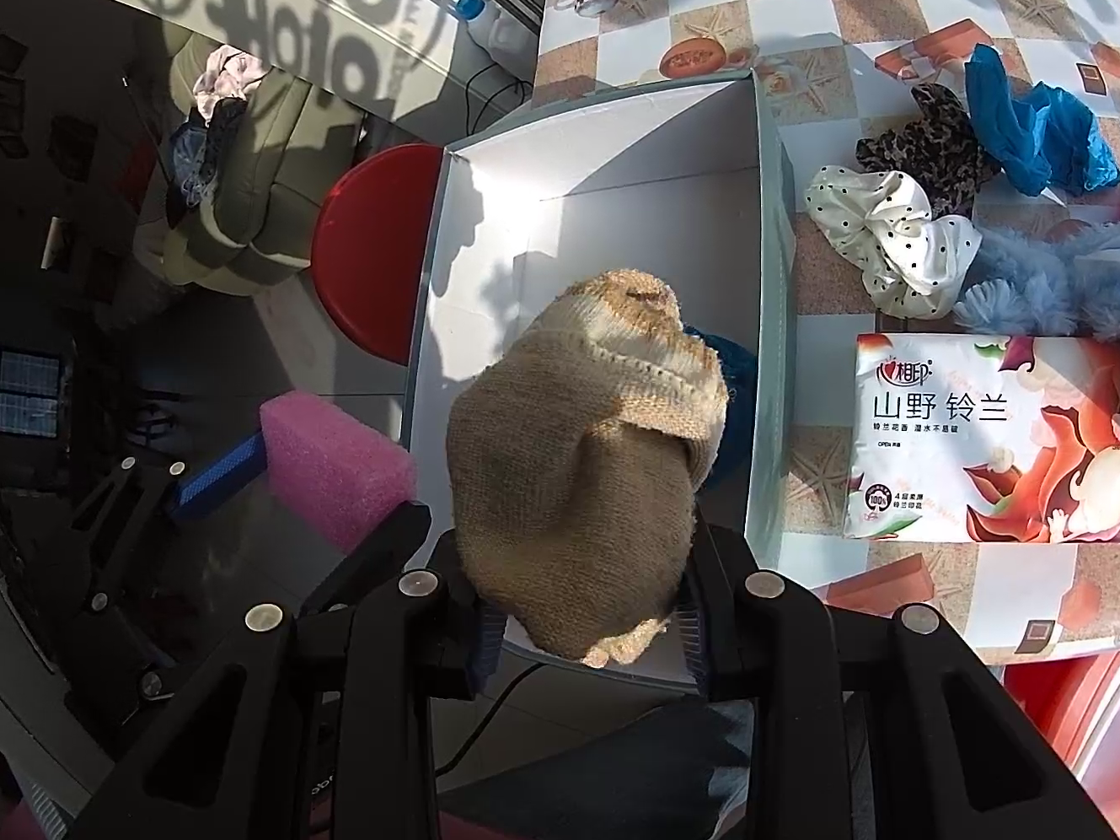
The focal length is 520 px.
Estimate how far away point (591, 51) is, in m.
0.393
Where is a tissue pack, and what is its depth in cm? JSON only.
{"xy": [999, 443], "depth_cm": 16.8}
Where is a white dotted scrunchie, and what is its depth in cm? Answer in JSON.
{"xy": [886, 241], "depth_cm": 20.0}
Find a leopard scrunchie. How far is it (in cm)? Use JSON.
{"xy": [926, 157], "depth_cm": 23.4}
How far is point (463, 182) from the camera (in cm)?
33.0
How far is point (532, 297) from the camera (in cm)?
38.3
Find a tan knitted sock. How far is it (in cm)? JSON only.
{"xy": [585, 459], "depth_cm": 8.0}
